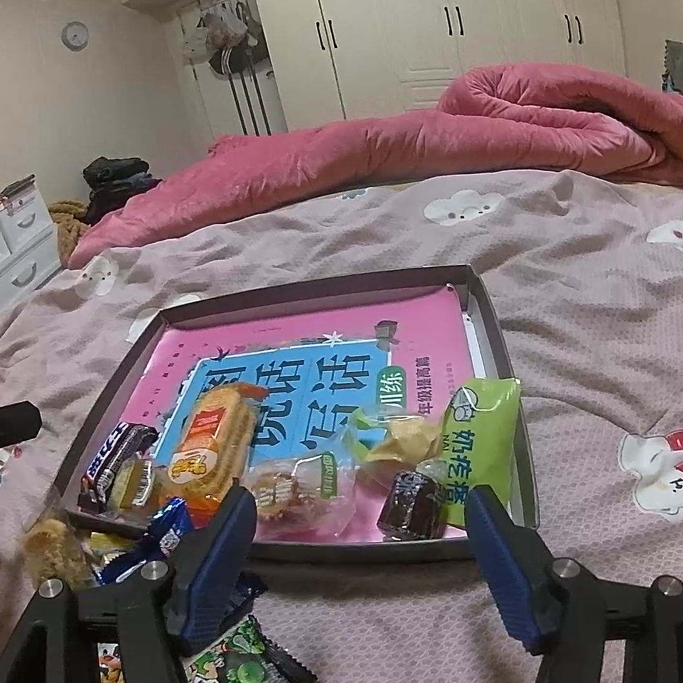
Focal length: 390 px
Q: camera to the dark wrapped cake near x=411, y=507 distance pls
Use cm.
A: 16.1 cm
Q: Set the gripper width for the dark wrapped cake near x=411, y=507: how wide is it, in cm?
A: 2.7 cm
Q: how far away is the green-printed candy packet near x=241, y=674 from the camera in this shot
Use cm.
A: 12.6 cm
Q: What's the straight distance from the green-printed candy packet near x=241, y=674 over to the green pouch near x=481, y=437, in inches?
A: 6.2 in
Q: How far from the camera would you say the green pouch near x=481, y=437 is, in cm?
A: 17.9 cm
